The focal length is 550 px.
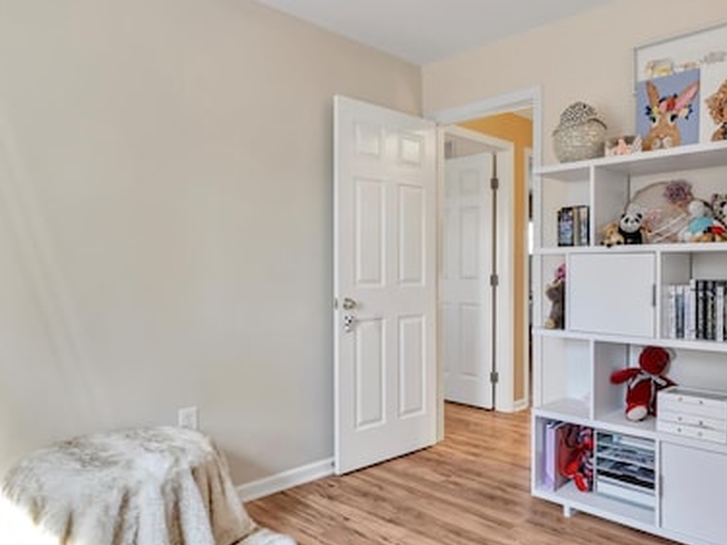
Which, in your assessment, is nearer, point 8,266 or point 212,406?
point 8,266

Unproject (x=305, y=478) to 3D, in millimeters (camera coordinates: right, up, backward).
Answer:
(-284, -1066, -2900)

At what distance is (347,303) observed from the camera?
2.95 metres

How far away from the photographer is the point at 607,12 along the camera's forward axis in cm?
252

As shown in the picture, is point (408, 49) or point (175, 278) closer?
point (175, 278)

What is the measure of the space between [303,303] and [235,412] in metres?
0.63

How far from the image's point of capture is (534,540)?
2153mm

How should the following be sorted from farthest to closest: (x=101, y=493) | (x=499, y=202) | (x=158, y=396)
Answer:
(x=499, y=202) > (x=158, y=396) > (x=101, y=493)

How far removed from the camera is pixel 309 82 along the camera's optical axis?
2.95 meters

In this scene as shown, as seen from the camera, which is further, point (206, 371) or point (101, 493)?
point (206, 371)

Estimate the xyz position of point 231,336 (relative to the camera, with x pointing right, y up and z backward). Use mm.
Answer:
(-600, -302, -2688)

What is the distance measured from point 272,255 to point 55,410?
110 centimetres

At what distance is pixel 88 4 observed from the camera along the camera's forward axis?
91.5 inches

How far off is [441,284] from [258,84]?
152 cm

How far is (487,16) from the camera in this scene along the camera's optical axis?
108 inches

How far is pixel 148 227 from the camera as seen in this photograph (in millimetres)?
2455

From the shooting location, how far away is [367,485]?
2.82 meters

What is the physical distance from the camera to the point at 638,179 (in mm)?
2382

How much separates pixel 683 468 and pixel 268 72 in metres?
2.56

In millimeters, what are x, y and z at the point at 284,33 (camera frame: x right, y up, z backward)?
(-379, 1197, -2856)

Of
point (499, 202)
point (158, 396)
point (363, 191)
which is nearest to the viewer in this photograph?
point (158, 396)

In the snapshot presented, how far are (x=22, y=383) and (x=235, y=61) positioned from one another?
5.31 ft

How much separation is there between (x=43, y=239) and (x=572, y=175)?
222 cm
